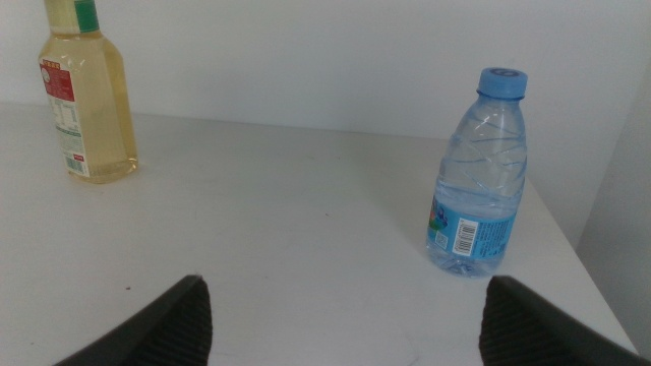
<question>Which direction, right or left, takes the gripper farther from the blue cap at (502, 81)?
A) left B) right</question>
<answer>A) left</answer>
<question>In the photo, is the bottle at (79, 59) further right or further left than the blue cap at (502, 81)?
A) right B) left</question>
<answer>B) left</answer>
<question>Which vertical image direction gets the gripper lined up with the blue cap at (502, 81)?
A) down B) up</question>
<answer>B) up</answer>
